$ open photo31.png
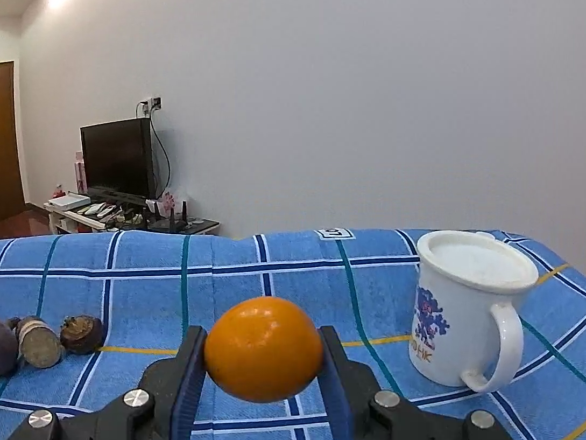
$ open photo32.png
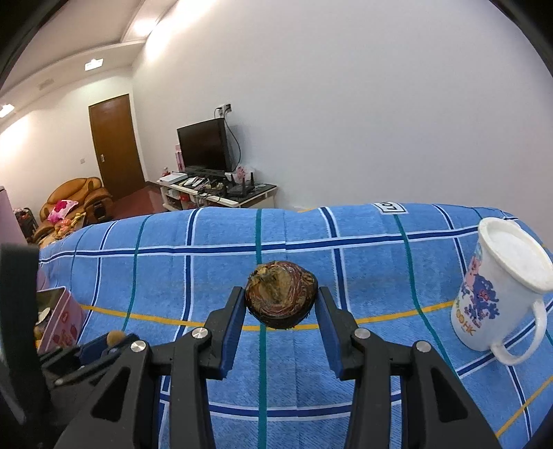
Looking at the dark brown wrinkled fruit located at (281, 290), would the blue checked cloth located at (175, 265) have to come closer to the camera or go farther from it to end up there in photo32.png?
closer
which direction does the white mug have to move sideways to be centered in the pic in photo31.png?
left
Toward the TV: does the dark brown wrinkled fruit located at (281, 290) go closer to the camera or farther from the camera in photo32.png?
farther
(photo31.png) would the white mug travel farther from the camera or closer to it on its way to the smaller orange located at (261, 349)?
closer
